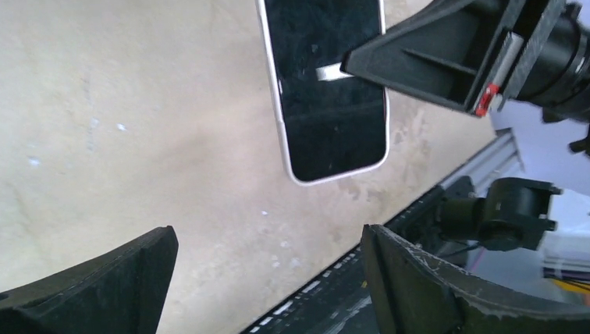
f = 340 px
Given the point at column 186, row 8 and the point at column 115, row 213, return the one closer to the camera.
The point at column 115, row 213.
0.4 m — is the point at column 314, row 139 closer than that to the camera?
Yes.
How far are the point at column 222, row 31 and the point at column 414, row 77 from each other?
~0.232 m.
